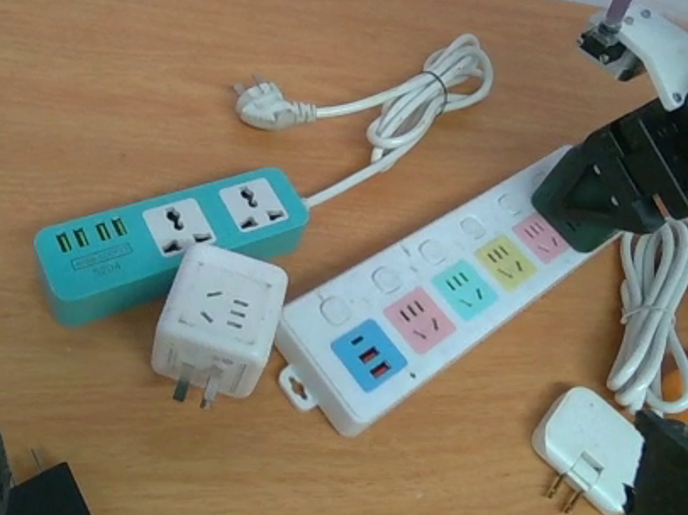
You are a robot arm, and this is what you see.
### Which direction would be a mistaken instruction for sliding from the white adapter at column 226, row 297 over to the white power strip at column 370, row 336 in this image, left or right?
Left

### If this photo were mirrored horizontally, would the teal power strip at column 105, row 263 appear to the right or left of the white power strip at column 370, row 336?
Right

### If the white adapter and the teal power strip at column 105, row 263 swapped places, which one would move rightward in the picture, the teal power strip at column 105, row 263 or the white adapter?
The teal power strip

